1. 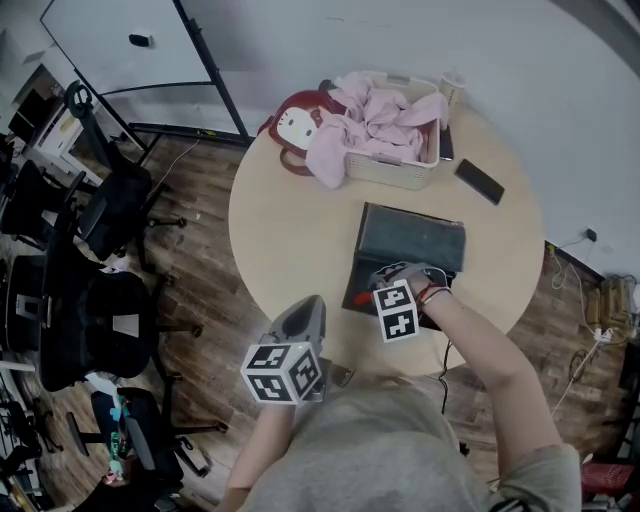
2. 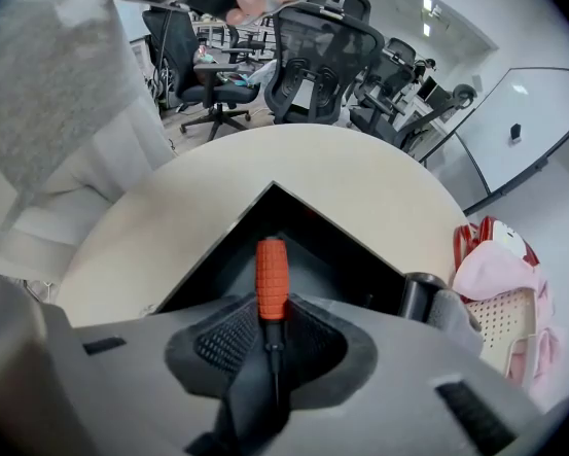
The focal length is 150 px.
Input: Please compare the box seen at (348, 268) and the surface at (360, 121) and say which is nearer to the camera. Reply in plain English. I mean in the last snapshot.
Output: The box seen at (348, 268) is in front.
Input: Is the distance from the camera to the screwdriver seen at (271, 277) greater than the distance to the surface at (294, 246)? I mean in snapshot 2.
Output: no
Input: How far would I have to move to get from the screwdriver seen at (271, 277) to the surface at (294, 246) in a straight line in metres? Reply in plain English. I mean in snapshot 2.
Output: Just about 0.041 metres.
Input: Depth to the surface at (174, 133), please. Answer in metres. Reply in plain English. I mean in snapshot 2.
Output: I'd say 1.169 metres.
